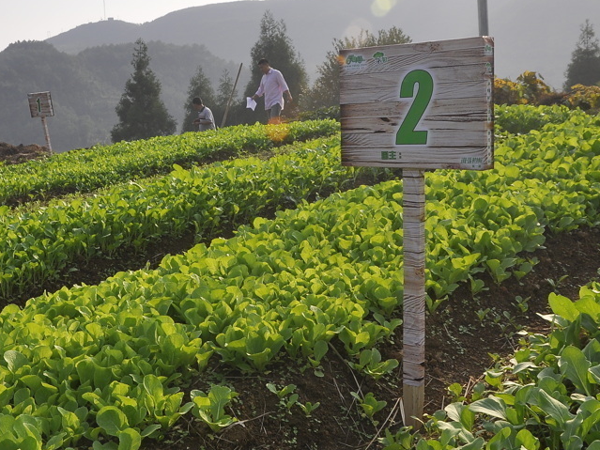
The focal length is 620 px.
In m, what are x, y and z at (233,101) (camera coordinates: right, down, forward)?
(-5.74, -10.50, 51.59)

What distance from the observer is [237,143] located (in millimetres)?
13628

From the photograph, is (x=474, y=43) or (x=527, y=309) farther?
(x=527, y=309)

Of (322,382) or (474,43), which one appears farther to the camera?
(322,382)

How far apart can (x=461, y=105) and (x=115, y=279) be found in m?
2.80

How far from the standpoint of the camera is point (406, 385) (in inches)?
129

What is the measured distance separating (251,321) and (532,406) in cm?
150

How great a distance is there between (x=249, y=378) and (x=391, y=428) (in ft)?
2.65

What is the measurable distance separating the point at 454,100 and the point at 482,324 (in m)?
2.10

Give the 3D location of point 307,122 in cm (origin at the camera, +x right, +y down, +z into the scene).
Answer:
(16, -270, 1618)

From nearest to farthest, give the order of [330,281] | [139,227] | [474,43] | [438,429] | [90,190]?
[474,43] < [438,429] < [330,281] < [139,227] < [90,190]

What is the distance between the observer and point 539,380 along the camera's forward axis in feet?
9.43

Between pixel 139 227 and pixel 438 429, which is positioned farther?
pixel 139 227

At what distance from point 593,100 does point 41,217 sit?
13.7 meters

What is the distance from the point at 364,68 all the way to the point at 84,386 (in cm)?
209

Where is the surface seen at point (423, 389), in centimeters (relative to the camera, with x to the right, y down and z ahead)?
(63, 86, 341)

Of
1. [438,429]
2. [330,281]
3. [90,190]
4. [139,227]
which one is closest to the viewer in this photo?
[438,429]

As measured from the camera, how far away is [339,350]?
12.7 feet

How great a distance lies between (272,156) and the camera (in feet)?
40.2

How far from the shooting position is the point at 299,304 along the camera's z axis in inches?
147

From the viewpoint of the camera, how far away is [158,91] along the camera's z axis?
166 feet

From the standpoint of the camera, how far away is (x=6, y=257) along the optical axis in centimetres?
556

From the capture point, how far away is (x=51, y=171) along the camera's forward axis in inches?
448
